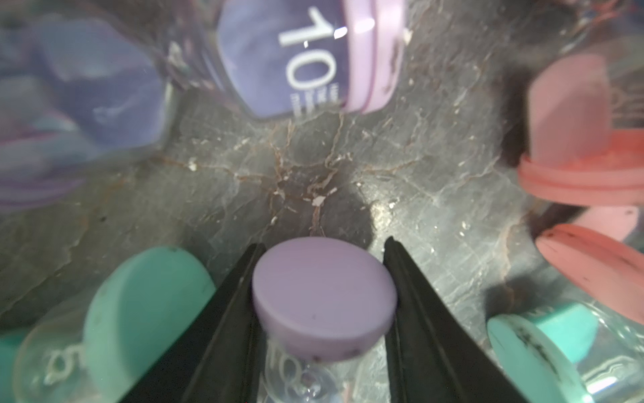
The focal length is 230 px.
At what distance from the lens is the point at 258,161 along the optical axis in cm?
9.4

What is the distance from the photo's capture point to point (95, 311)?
0.068 meters

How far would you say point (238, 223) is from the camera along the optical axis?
0.094 meters

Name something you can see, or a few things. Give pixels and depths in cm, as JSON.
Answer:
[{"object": "purple hourglass", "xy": [324, 300], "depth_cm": 7.2}]

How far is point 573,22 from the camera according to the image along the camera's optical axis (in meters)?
0.105

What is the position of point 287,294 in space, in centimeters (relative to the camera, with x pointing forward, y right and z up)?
(7.3, -1.0, -2.9)

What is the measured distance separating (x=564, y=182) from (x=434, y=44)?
2.92 inches

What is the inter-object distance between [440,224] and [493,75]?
6.8 cm

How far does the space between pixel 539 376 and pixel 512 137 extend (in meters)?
0.096

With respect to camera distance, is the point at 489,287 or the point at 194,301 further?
the point at 489,287

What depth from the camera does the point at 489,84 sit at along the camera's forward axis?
0.338 feet

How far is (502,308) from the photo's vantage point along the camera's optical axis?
0.373 ft

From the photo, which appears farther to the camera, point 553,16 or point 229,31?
point 553,16

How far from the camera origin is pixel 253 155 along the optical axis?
93 mm

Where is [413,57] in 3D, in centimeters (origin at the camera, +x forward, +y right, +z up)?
(9.9, 4.2, 5.8)

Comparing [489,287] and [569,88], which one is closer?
[569,88]

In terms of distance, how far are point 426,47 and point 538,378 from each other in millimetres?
137

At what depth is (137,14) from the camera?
3.23 inches
